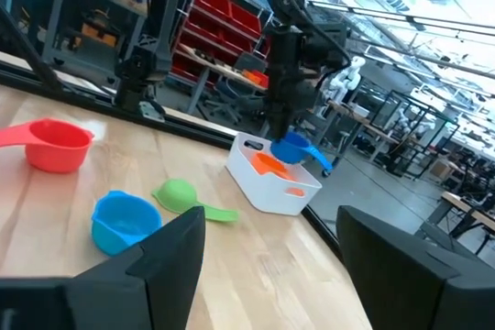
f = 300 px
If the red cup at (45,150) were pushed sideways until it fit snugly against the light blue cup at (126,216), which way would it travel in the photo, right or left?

right

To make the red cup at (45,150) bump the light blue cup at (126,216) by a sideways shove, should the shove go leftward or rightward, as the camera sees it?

rightward

